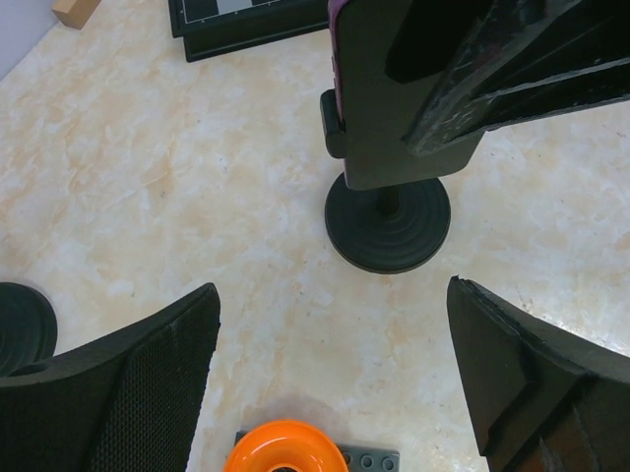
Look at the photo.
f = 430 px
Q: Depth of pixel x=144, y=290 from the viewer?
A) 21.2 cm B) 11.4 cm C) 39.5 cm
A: C)
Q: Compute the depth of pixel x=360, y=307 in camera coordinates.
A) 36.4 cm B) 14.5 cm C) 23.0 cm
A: A)
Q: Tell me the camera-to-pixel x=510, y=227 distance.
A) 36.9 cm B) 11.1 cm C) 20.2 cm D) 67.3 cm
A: A)
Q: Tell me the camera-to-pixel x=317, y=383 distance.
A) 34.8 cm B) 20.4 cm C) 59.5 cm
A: A)
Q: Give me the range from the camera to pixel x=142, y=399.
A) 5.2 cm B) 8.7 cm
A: B)
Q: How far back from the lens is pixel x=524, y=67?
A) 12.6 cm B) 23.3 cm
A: A)
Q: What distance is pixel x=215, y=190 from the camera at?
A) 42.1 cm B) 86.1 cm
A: A)
